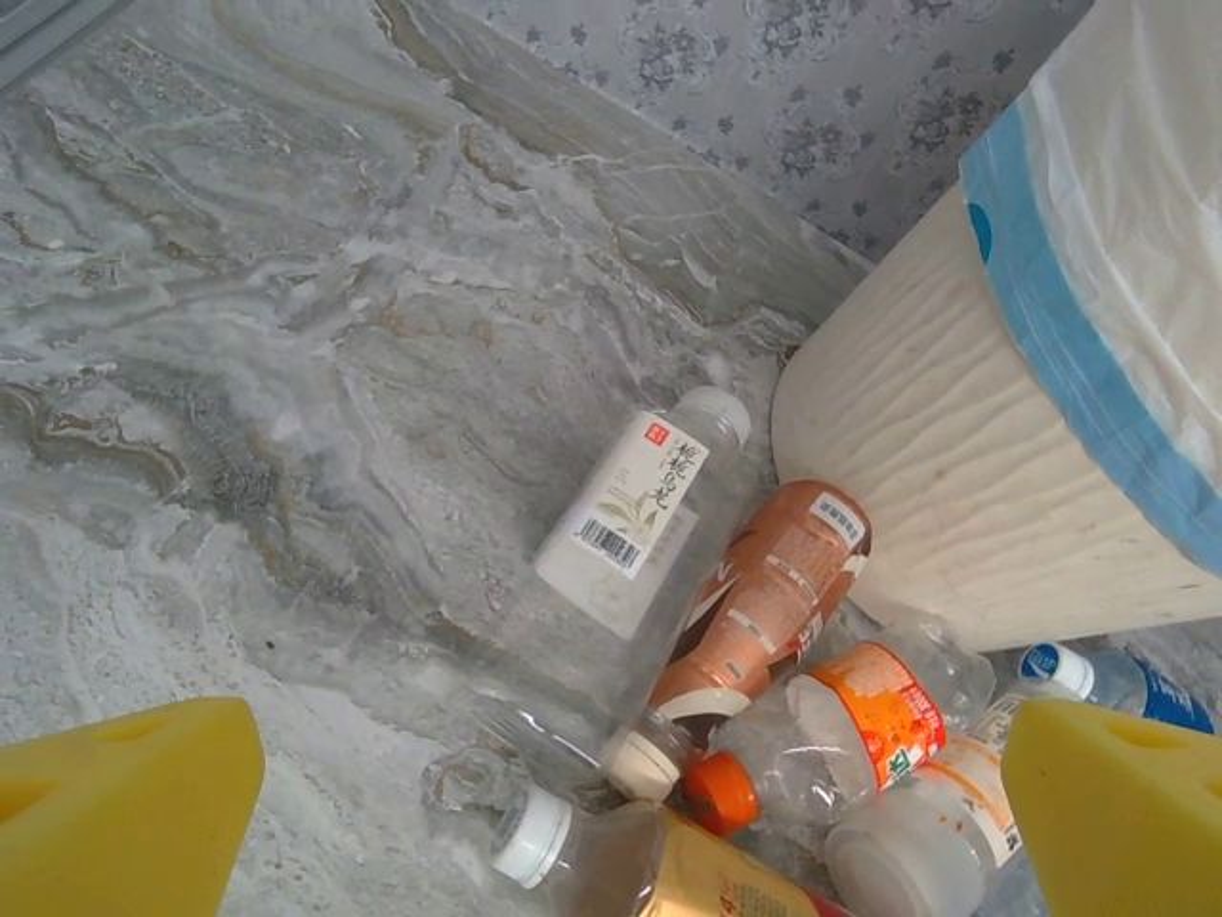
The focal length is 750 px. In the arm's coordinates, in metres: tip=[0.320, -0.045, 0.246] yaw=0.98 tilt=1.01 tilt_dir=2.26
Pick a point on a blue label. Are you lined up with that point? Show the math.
Blue label: pixel (1169, 705)
Where the gripper would land, going straight down: (375, 825)
Error right in the picture ≈ 0.384 m
Error up in the picture ≈ 0.061 m
Picture right, in the arm's axes = (cos(yaw), sin(yaw)) = (cos(0.98), sin(0.98)) = (0.557, 0.830)
Picture up, in the arm's axes = (-sin(yaw), cos(yaw)) = (-0.830, 0.557)
Move = error right × picture right + error up × picture up = 0.384 × (0.557, 0.830) + 0.061 × (-0.830, 0.557) = (0.163, 0.353) m
New position = tip + move = (0.320, -0.045) + (0.163, 0.353) = (0.483, 0.308) m
Distance to move = √(0.163² + 0.353²) = 0.389 m
Lined up (within 0.02 m)? 0.389 ≥ 0.02, so no
